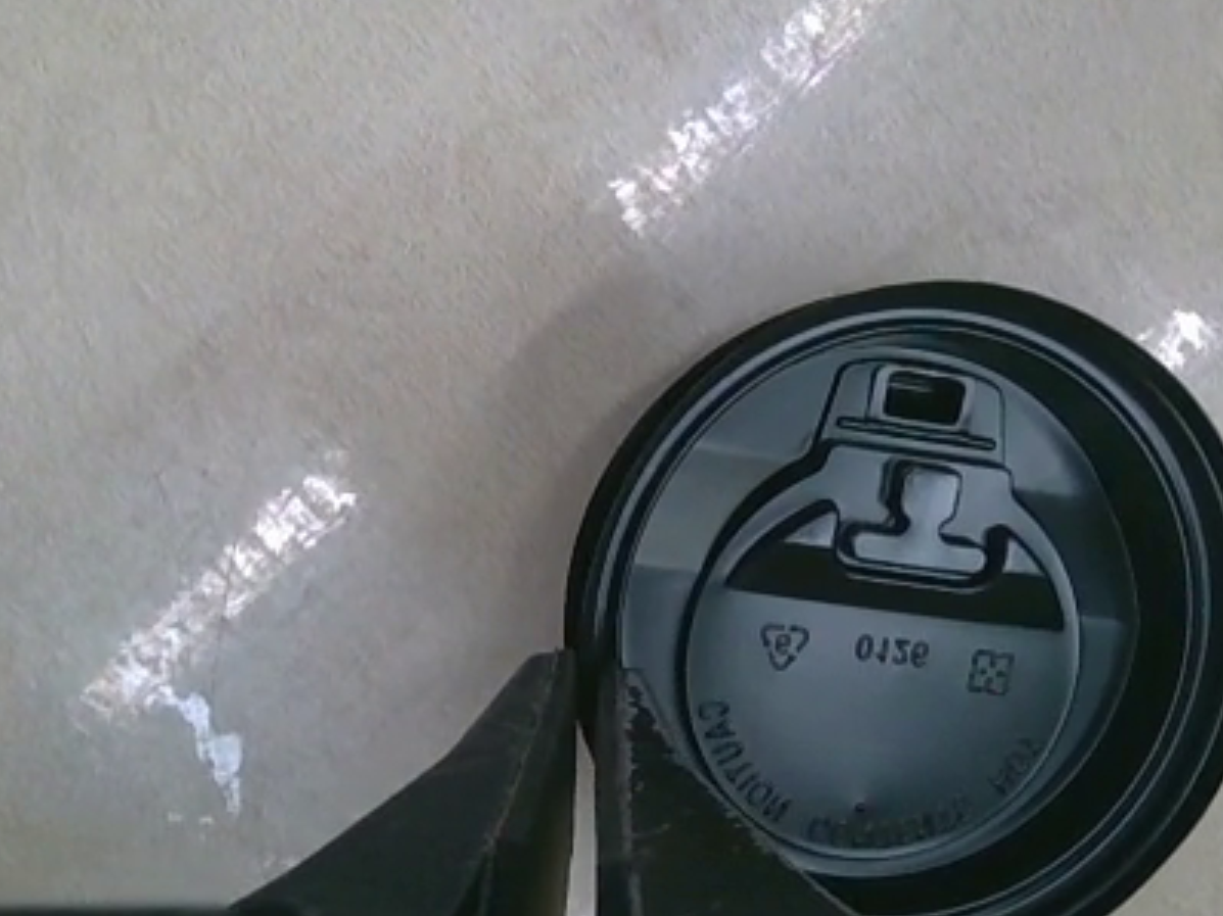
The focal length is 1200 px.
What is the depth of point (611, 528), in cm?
15.3
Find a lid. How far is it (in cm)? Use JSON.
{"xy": [921, 552], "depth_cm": 16.0}
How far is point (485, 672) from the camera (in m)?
0.18
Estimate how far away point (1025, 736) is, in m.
0.16
